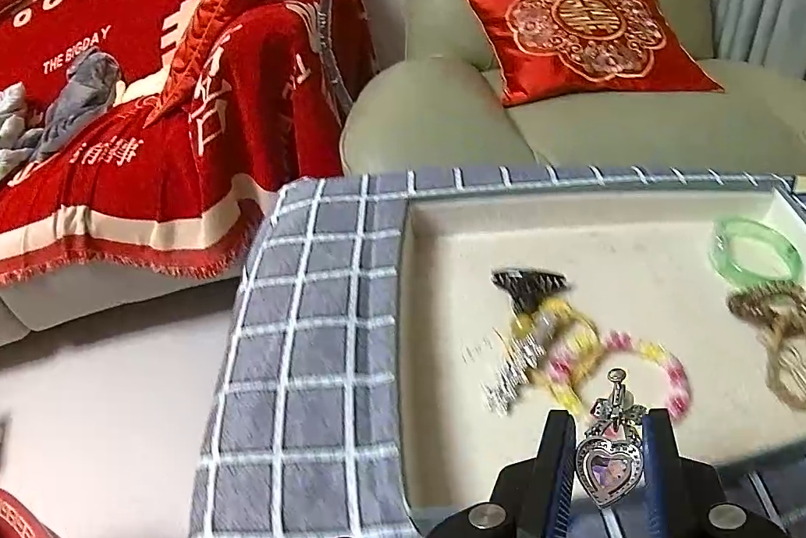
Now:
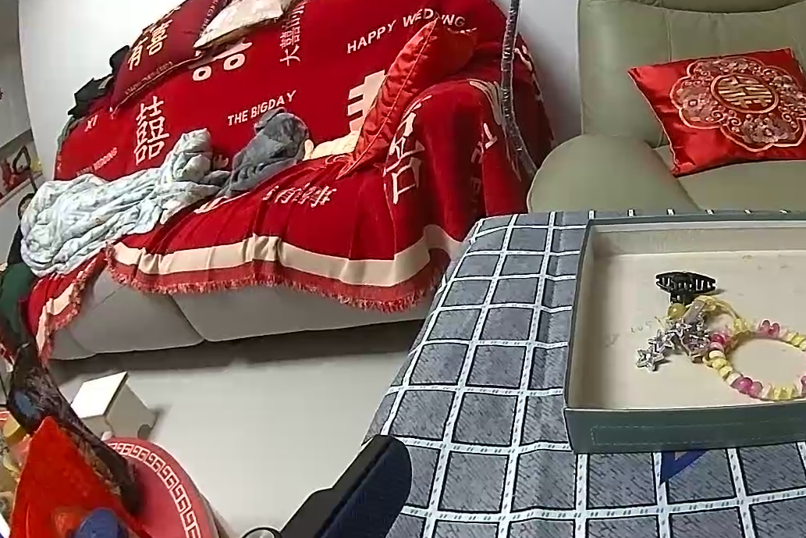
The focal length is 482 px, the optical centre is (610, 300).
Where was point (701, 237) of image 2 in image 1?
[543, 211]
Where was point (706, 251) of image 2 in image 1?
[548, 228]
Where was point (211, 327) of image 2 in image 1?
[35, 316]
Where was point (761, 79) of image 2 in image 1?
[608, 3]
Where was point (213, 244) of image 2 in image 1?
[25, 223]
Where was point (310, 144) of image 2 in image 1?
[122, 85]
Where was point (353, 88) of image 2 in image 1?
[169, 17]
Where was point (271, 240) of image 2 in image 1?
[80, 210]
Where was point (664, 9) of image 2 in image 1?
out of view
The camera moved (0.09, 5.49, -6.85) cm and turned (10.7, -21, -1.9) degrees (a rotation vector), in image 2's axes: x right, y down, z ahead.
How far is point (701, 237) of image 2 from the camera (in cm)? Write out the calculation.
In image 1: (543, 211)
Lens distortion: small
Corrected for the turn = (543, 211) rotated by (-10.7, 21, 1.9) degrees = (724, 303)
Disparity in y = 303 − 237 = 66 px
Pixels from centre = 303 − 300 = 3 px
Depth = (focal length × move down − pixels from centre × move ahead) / disparity = (482 × 5.49 − 3 × (-6.85)) / 66 = (2646.18 − (-20.55)) / 66 = 2666.73 / 66 = 40.4 cm
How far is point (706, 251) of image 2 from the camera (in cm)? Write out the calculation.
In image 1: (548, 228)
Lens distortion: small
Corrected for the turn = (548, 228) rotated by (-10.7, 21, 1.9) degrees = (728, 320)
Disparity in y = 320 − 251 = 69 px
Pixels from centre = 320 − 300 = 20 px
Depth = (focal length × move down − pixels from centre × move ahead) / disparity = (482 × 5.49 − 20 × (-6.85)) / 69 = (2646.18 − (-137)) / 69 = 2783.18 / 69 = 40.3 cm
